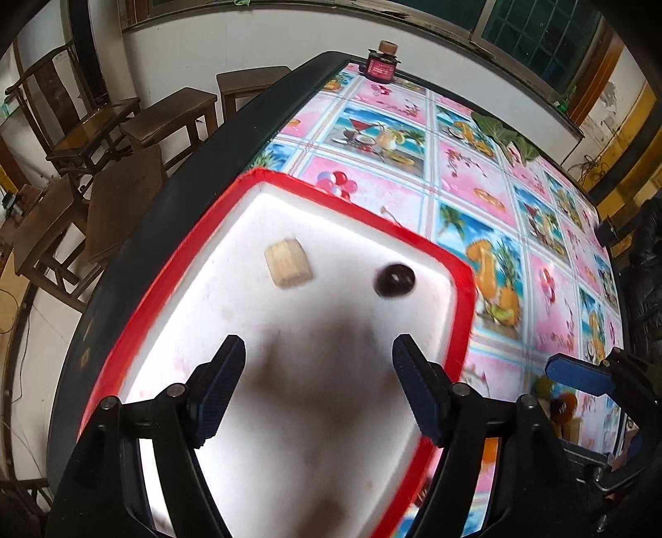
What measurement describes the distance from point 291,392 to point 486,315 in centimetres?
18.4

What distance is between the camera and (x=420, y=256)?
199 millimetres

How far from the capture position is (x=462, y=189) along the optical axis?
0.876 ft

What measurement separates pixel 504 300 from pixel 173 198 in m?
0.341

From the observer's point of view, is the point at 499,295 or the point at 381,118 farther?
the point at 381,118

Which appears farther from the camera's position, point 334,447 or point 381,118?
point 381,118

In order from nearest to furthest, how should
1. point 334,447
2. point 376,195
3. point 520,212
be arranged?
point 334,447 < point 376,195 < point 520,212

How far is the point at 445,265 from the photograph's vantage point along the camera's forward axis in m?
0.194

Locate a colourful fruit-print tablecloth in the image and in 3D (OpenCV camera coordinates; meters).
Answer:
[467,174], at (0.202, -0.132, 0.287)

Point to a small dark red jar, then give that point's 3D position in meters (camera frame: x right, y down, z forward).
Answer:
[381,62], at (0.117, -0.390, 0.347)

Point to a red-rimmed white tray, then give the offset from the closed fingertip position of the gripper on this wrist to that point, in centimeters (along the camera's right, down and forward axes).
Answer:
[355, 211], offset (2.9, -8.1, 6.3)

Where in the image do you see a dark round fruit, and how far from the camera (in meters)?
(394, 280), 0.172 meters

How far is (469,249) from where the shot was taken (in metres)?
0.229

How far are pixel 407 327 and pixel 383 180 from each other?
6.11 inches

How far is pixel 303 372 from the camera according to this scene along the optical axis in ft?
0.516

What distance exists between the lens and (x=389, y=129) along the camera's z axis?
0.994ft

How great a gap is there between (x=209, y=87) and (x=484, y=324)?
175.2 centimetres

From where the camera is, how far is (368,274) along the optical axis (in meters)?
0.195

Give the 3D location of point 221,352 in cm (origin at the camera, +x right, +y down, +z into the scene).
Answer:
(-4.0, 3.3, 9.5)

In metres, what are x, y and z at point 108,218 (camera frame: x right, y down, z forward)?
(-0.555, -0.139, 0.493)

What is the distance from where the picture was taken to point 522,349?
187 mm
